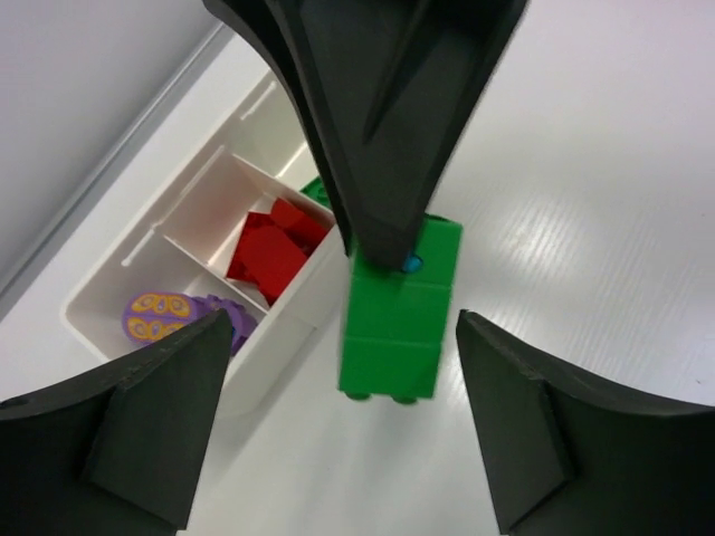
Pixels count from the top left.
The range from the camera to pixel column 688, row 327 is 31cm.
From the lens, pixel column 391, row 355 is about 14cm away.
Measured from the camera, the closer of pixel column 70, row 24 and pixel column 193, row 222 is pixel column 193, row 222.
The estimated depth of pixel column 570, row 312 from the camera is 33cm.
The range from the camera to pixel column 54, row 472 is 7cm.
